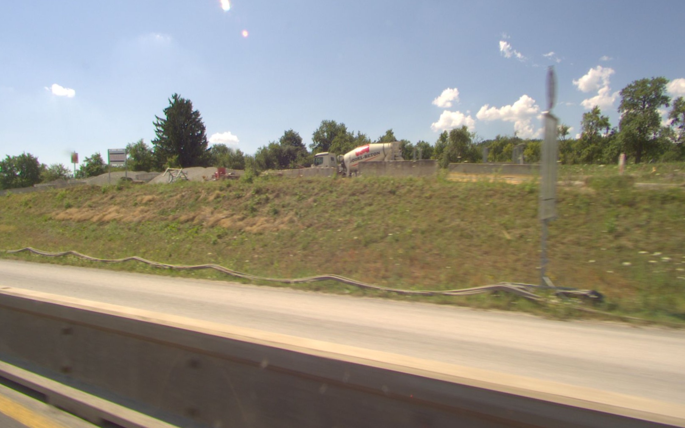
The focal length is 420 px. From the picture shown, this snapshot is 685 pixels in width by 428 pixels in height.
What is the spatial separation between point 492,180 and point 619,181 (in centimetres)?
432

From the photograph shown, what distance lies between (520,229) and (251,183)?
13426 millimetres

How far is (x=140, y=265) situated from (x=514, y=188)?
12875 millimetres

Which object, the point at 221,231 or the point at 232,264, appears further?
the point at 221,231

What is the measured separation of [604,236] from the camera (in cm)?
1187

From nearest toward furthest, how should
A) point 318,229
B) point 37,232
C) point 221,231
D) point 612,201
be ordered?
point 612,201, point 318,229, point 221,231, point 37,232

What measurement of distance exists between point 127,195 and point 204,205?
8.36 m

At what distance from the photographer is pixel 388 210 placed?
16.0 metres

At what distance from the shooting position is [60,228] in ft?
74.8

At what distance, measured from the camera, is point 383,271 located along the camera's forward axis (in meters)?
11.7

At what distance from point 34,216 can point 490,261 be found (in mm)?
28191

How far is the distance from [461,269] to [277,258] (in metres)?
6.06

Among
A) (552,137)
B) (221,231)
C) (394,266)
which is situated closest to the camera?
(552,137)

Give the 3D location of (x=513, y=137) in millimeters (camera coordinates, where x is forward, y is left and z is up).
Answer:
(81296, -32650, 14057)

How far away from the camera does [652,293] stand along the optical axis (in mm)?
8709

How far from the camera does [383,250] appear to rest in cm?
1295

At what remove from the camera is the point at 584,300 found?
7905 mm

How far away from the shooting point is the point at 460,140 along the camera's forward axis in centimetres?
6544

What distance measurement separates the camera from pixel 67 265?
44.4 ft

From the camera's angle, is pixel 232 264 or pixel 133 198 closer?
pixel 232 264

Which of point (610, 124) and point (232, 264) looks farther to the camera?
point (610, 124)

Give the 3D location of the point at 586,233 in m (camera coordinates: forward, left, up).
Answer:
(12.13, -6.93, -0.54)

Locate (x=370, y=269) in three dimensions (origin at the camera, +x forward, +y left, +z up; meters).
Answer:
(12.11, -0.80, -1.53)
